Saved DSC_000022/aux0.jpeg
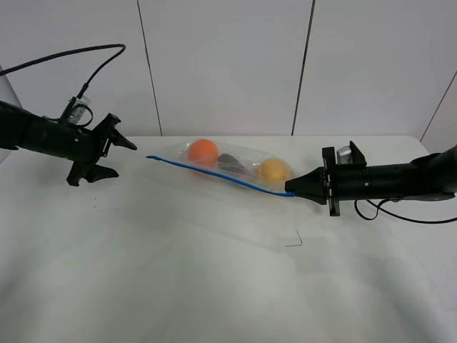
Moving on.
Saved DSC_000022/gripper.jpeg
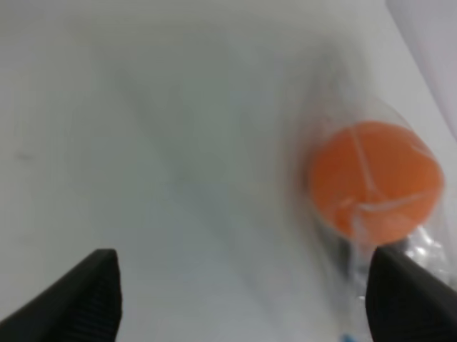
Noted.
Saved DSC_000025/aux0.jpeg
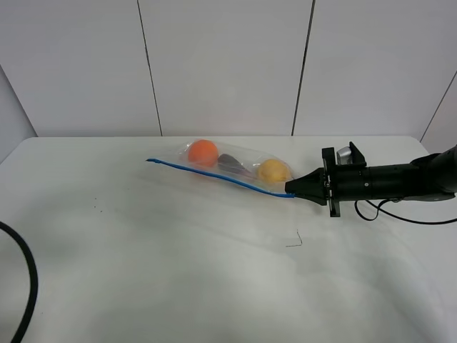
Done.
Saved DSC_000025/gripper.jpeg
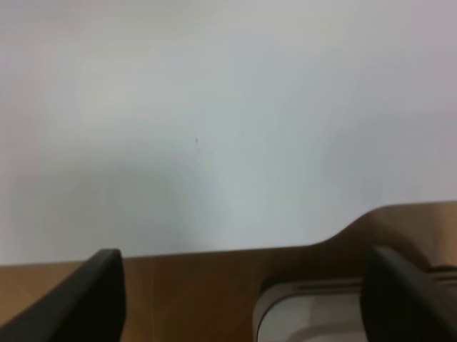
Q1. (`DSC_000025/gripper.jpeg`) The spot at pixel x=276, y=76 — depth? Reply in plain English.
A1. Approximately 30.6 cm.

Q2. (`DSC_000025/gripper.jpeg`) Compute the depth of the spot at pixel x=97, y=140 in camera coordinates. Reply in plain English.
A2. Looks like 30.5 cm.

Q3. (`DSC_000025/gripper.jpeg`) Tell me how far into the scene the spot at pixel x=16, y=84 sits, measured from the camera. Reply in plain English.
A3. 30.1 cm or so.

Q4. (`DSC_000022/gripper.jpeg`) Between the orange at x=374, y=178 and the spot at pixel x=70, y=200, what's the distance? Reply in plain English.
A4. I get 15.4 cm.

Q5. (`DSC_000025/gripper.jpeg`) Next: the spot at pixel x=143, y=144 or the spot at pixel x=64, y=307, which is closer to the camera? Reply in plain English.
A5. Going with the spot at pixel x=64, y=307.

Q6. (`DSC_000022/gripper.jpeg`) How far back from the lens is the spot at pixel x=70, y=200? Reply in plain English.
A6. Approximately 15.3 cm.

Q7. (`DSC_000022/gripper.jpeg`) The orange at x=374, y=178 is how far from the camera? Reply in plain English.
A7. 23.1 cm from the camera.

